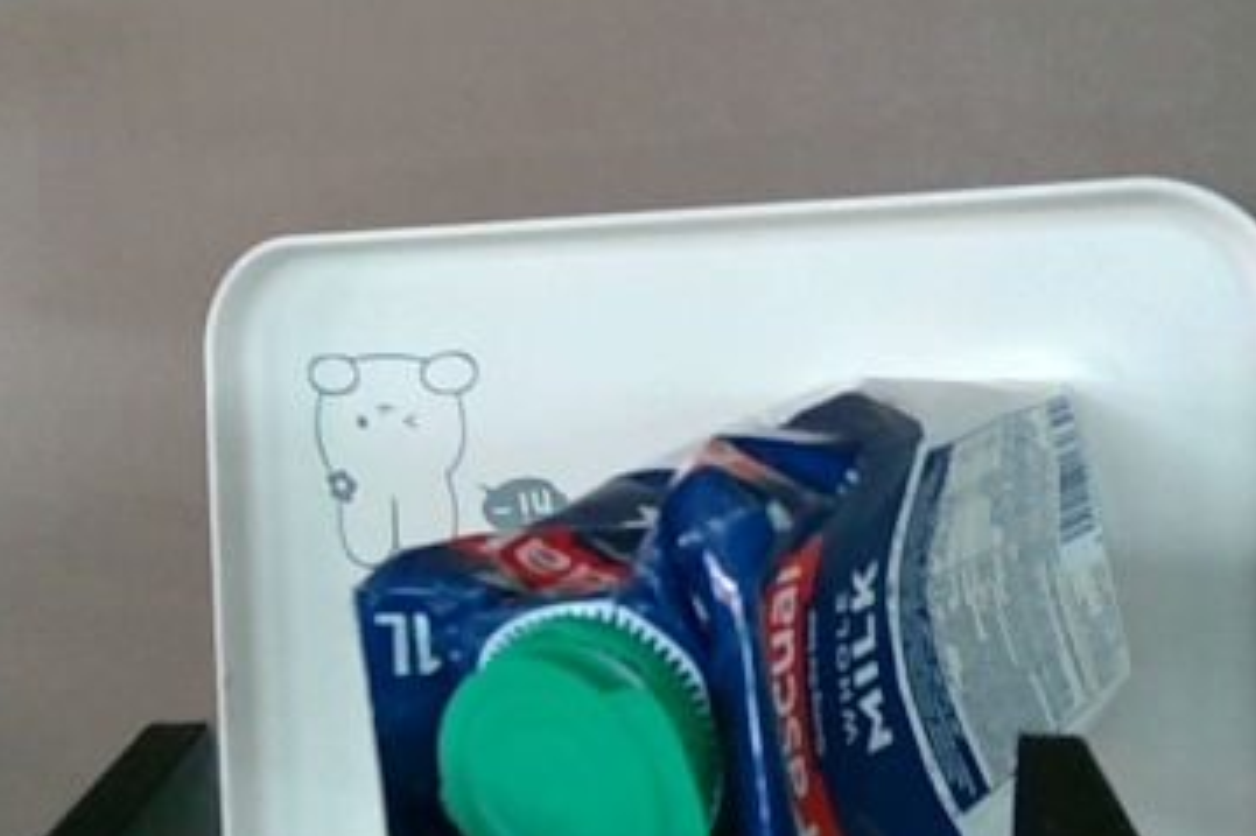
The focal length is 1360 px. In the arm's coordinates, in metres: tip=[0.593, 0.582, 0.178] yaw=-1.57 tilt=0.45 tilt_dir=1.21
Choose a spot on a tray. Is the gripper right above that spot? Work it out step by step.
Tray: at (519, 358)
Spot straight below the gripper: (629, 767)
Error right in the picture ≈ -0.125 m
Error up in the picture ≈ 0.046 m
Picture right, in the arm's axes = (cos(yaw), sin(yaw)) = (cos(-1.57), sin(-1.57)) = (0.001, -1.000)
Picture up, in the arm's axes = (-sin(yaw), cos(yaw)) = (1.000, 0.001)
Move = error right × picture right + error up × picture up = -0.125 × (0.001, -1.000) + 0.046 × (1.000, 0.001) = (0.046, 0.125) m
Target = tip + move = (0.593, 0.582) + (0.046, 0.125) = (0.639, 0.707) m
Length of the move = √(0.046² + 0.125²) = 0.133 m
Lined up (within 0.02 m)? 0.133 ≥ 0.02, so no
